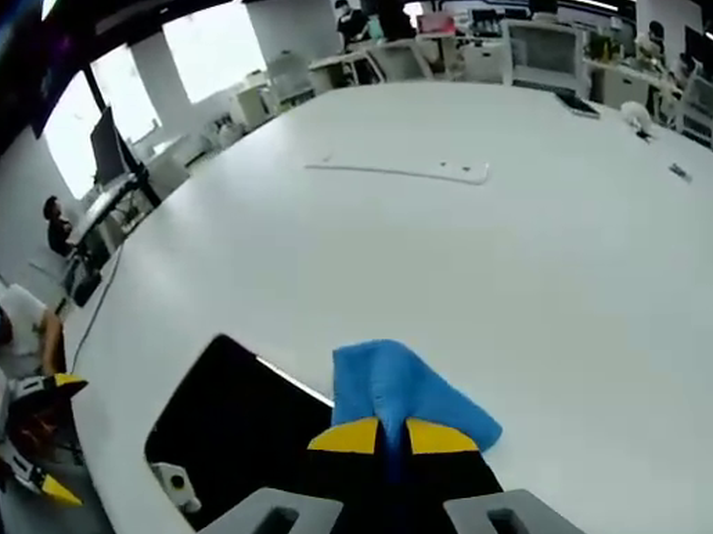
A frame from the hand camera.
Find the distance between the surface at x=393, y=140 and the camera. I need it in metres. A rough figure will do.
That's 0.47 m.

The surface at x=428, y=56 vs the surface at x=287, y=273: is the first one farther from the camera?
yes

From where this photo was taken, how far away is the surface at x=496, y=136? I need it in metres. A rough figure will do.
Its depth is about 0.41 m.

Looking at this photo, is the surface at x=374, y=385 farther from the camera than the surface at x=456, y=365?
no

